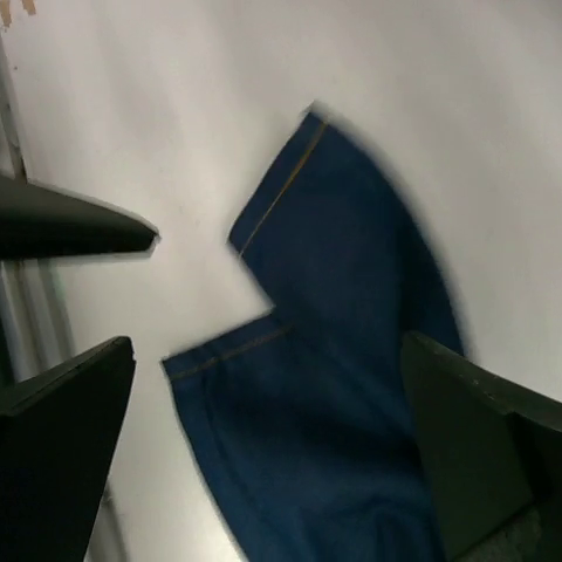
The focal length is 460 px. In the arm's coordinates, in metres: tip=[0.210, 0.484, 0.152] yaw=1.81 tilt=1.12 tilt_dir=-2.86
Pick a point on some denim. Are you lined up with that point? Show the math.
Denim: at (295, 415)
Going straight down, the gripper lands at: (291, 368)
Error right in the picture ≈ 0.001 m
Error up in the picture ≈ -0.025 m
Picture right, in the arm's axes = (cos(yaw), sin(yaw)) = (cos(1.81), sin(1.81)) = (-0.237, 0.972)
Picture up, in the arm's axes = (-sin(yaw), cos(yaw)) = (-0.972, -0.237)
Move = error right · picture right + error up · picture up = 0.001 · (-0.237, 0.972) + (-0.025) · (-0.972, -0.237) = (0.024, 0.007) m
New position = tip + move = (0.210, 0.484) + (0.024, 0.007) = (0.234, 0.491) m
Length of the move = √(0.024² + 0.007²) = 0.025 m
Lined up (within 0.02 m)? 0.025 ≥ 0.02, so no
